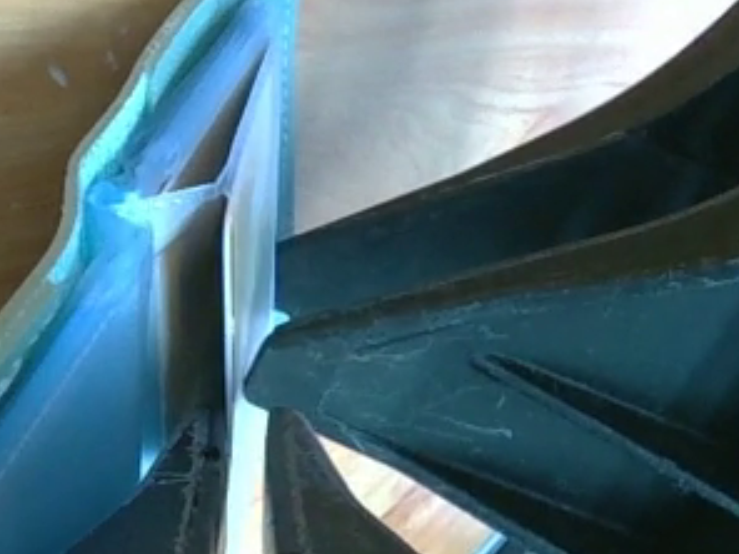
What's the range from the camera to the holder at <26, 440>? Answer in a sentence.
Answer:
The depth of the holder at <26, 440> is 113 mm.
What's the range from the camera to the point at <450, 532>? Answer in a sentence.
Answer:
The depth of the point at <450, 532> is 404 mm.
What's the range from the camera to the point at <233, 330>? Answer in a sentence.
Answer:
The depth of the point at <233, 330> is 161 mm.
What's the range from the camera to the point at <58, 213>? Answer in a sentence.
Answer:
The depth of the point at <58, 213> is 150 mm.
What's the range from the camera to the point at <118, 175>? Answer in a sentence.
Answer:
The depth of the point at <118, 175> is 137 mm.
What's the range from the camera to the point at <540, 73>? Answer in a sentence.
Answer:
The depth of the point at <540, 73> is 321 mm.
